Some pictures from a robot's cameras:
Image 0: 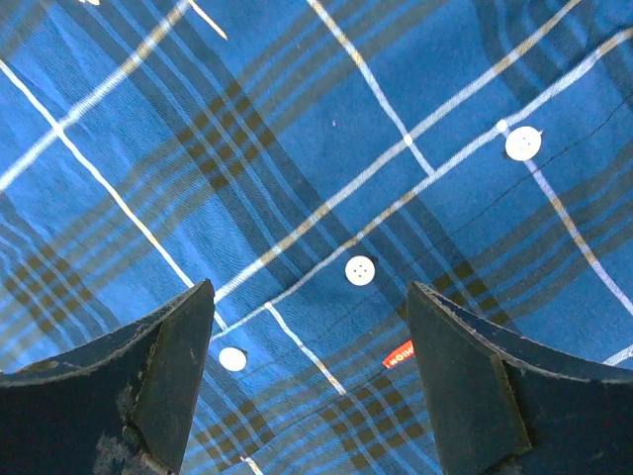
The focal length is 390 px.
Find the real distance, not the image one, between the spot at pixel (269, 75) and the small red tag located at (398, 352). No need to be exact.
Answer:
About 5in.
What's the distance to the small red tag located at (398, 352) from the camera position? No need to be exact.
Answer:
About 7in.
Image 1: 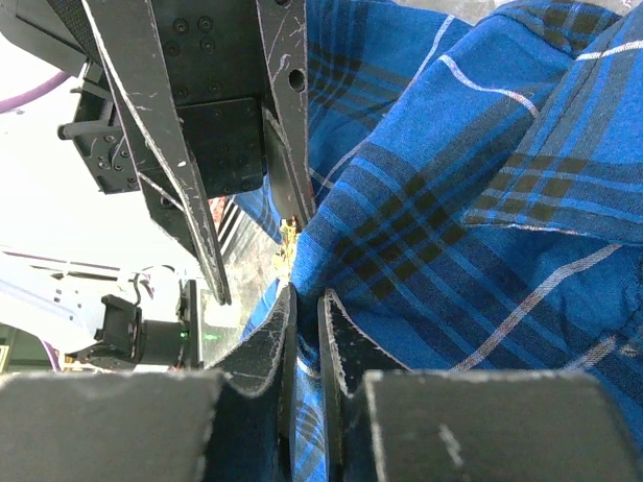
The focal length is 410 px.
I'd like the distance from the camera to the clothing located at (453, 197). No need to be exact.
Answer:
About 6in.
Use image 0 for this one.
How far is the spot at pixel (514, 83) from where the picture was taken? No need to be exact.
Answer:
About 6in.
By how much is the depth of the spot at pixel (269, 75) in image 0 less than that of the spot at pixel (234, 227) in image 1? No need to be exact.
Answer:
14in.
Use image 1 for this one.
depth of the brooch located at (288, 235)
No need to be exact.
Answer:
About 7in.
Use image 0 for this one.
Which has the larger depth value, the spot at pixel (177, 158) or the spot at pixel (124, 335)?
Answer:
The spot at pixel (177, 158).
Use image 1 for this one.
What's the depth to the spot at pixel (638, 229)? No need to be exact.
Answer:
About 5in.
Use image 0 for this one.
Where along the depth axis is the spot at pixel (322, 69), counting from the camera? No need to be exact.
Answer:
About 6in.
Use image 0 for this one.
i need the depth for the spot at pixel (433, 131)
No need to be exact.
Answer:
About 6in.
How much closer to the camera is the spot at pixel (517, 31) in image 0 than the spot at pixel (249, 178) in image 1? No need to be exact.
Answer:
3in.
